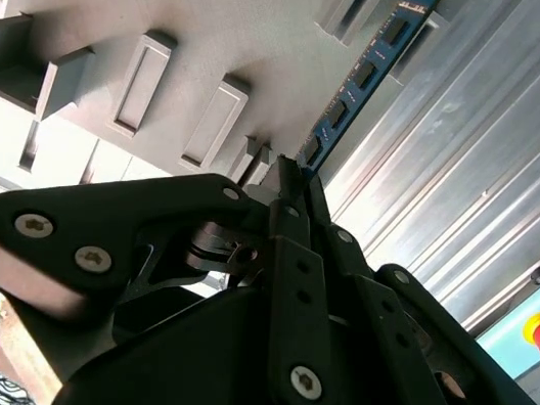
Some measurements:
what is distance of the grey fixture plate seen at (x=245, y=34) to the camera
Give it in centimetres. 22.2
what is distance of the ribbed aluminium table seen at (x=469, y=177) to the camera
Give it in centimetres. 27.0
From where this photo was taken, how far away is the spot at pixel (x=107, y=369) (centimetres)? 6.0
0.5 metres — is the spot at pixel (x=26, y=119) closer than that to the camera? yes
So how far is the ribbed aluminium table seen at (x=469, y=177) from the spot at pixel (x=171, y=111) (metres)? 0.197
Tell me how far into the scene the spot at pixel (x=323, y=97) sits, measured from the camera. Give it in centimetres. 23.9
